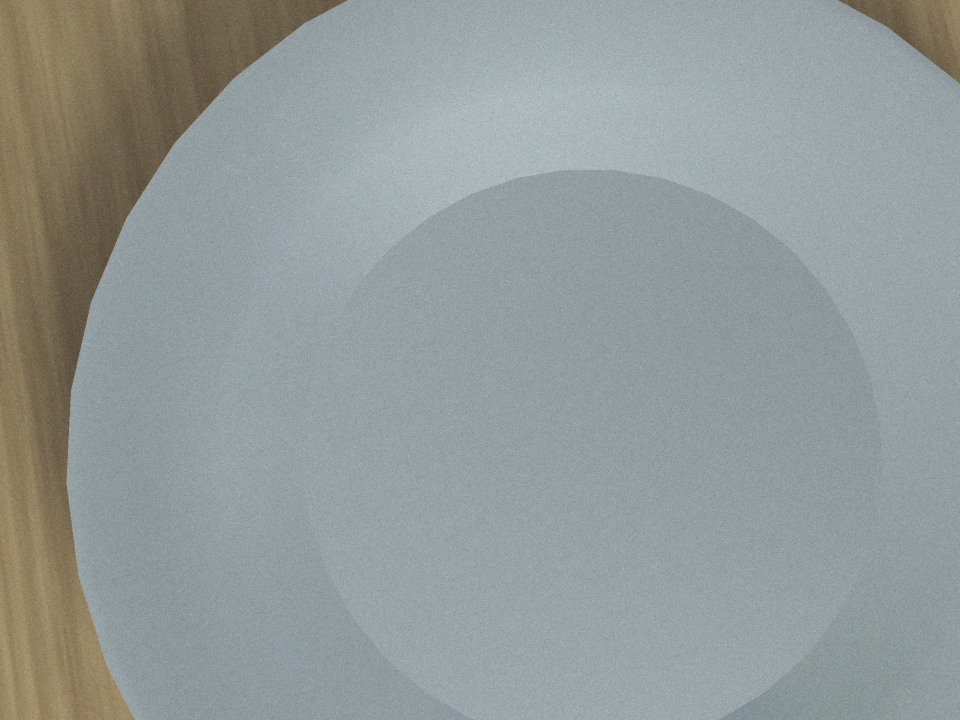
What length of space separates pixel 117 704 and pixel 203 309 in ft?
0.303

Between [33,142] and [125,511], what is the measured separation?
0.097 metres

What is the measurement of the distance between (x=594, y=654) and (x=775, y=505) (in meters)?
0.054

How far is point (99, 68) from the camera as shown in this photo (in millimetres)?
388

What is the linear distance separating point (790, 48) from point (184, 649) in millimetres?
195

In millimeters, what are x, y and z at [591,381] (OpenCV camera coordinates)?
(26, 5, 371)

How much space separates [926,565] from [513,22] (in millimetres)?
157

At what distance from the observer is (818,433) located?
0.369 metres

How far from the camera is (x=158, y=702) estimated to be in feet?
1.121

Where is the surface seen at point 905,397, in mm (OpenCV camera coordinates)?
(99, 9, 368)

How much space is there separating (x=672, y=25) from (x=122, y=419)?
0.156 m

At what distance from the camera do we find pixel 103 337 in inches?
13.94

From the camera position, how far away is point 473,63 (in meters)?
0.373

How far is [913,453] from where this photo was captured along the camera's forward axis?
1.200ft

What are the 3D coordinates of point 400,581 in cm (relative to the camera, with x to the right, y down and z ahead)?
(-1.8, 5.1, 36.3)

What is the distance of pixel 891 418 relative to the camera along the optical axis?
36.9 centimetres

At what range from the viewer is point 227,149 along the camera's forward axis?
36.3 centimetres

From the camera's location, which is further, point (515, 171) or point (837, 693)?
point (515, 171)

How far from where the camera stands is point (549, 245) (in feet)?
1.235
